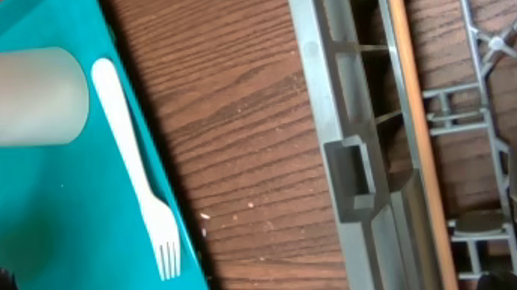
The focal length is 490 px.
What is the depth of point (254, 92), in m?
0.299
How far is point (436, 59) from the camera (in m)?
0.246
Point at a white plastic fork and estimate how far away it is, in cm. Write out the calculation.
Location: (157, 214)
Opposite edges: (102, 59), (177, 275)
Size in the image = sqrt((177 - 102)^2 + (275 - 59)^2) = 229 px
True size: about 15.7 cm
Depth = focal length * true size / size in the image = 490 * 15.7 / 229 = 33.6 cm
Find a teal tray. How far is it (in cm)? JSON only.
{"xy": [30, 208], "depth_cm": 41.3}
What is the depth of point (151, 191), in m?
0.334
